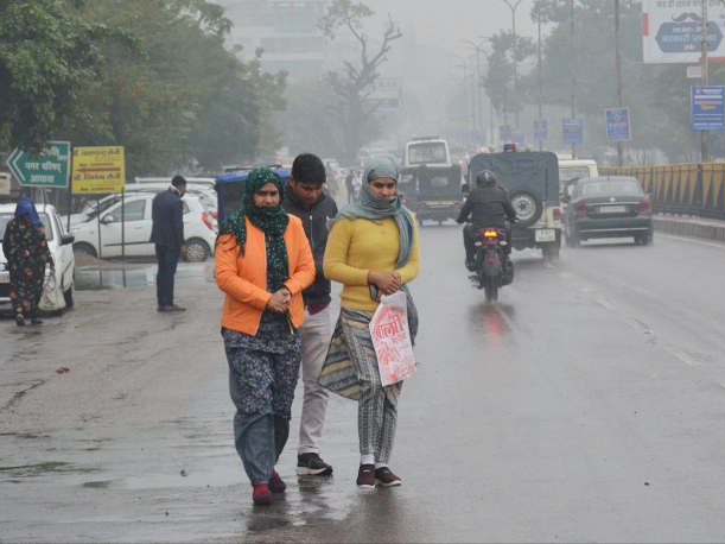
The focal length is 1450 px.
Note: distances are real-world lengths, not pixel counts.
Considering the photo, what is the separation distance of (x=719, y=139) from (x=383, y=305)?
68.2 metres

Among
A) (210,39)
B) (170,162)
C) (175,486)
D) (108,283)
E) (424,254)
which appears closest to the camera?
(175,486)

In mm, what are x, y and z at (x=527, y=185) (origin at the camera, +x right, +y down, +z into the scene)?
(3386, -1766, 29680)

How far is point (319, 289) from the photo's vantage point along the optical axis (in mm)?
7929

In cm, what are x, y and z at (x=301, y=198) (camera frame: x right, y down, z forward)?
(-34, -40, 801)

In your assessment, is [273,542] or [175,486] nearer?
[273,542]

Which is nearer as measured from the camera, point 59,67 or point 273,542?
point 273,542

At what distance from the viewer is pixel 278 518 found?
22.8ft

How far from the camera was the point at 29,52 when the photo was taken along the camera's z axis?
19.7 m

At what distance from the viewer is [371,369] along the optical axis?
24.9ft

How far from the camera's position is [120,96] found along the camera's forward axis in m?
35.3

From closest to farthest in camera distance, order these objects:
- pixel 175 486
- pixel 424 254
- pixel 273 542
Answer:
pixel 273 542 < pixel 175 486 < pixel 424 254

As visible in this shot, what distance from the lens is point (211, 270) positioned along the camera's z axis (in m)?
29.5

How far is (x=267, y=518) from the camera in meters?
6.94

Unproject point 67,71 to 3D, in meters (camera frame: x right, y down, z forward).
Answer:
(-4.11, -2.78, 20.08)

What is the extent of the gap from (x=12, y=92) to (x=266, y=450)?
14378 mm

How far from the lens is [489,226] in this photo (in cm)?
1882

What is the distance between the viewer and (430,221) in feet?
184

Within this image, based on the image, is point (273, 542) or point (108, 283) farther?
point (108, 283)

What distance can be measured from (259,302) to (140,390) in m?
5.31

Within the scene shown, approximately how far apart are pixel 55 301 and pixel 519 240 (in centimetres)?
1068

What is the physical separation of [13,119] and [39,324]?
378 centimetres

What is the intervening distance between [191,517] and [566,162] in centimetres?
3423
